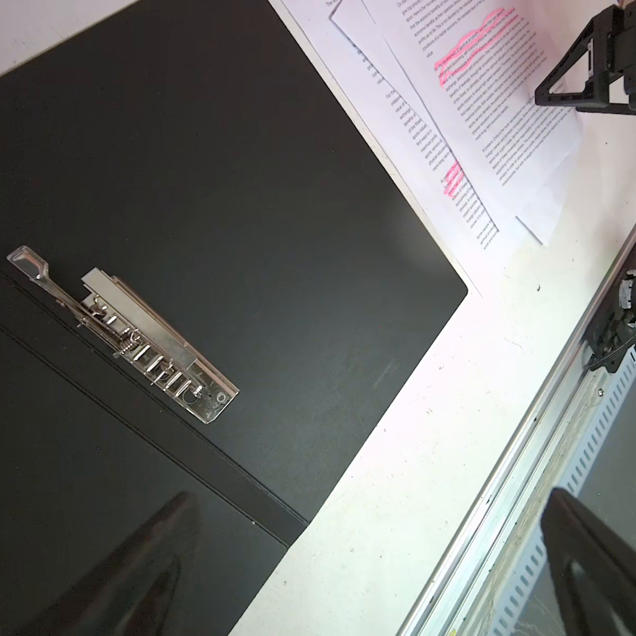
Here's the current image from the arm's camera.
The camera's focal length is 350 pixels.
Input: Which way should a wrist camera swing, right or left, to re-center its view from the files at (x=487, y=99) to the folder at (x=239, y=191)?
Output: Left
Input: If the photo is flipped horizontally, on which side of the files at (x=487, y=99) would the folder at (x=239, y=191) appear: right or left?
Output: Right
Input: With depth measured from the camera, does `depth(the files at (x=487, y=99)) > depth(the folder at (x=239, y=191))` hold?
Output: Yes
